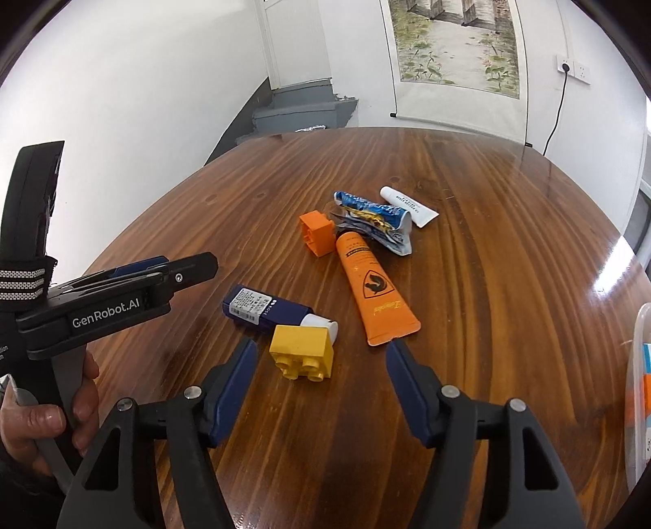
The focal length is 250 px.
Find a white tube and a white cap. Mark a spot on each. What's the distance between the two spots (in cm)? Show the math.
White tube: at (421, 213), depth ~ 24.5 cm
White cap: at (310, 320), depth ~ 15.9 cm
Offset across the image ~ 14.9 cm
Depth offset = 24.5 - 15.9 = 8.6 cm
Distance = sqrt(offset across the image**2 + depth offset**2) = sqrt(14.9**2 + 8.6**2) = 17.2 cm
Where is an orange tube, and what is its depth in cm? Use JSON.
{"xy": [387, 318], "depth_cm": 16.3}
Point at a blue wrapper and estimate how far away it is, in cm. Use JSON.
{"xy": [385, 223], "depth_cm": 20.9}
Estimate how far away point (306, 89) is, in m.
1.492
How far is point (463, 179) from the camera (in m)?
0.322
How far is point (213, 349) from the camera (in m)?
0.177
